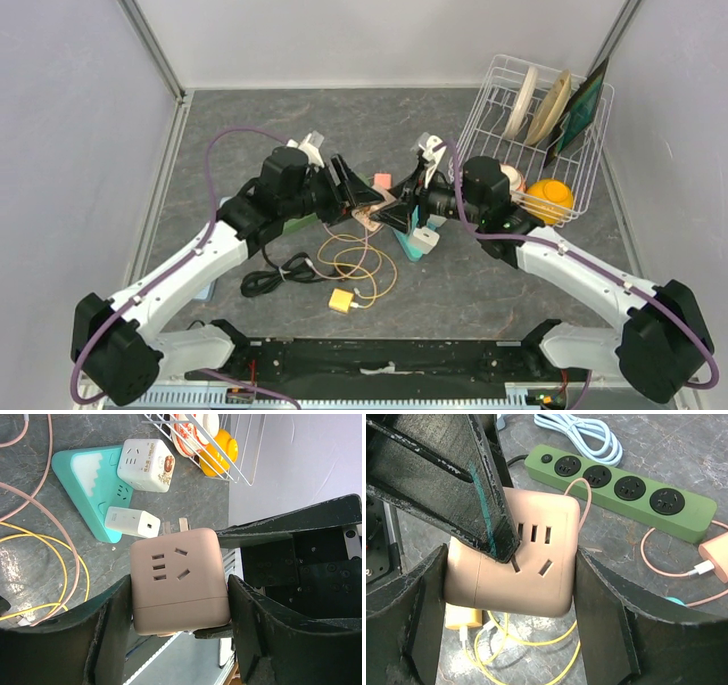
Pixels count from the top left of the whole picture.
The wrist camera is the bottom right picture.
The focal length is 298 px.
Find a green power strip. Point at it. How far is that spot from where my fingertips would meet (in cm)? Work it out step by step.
Where the fingertips would meet: pixel (511, 555), depth ≈ 14.9 cm
Green power strip: pixel (623, 490), depth ≈ 36.2 cm
Forward = object depth − fingertip depth = 36.2 − 14.9 = 21.3 cm
Right of the fingertips ≈ 13.4 cm
Down from the fingertips ≈ -5.0 cm
Distance = √(forward² + right² + down²) = √(21.3² + 13.4² + (-5.0)²) = 25.7 cm
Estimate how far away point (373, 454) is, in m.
0.122
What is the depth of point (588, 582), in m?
0.115
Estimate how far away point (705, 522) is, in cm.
31.3
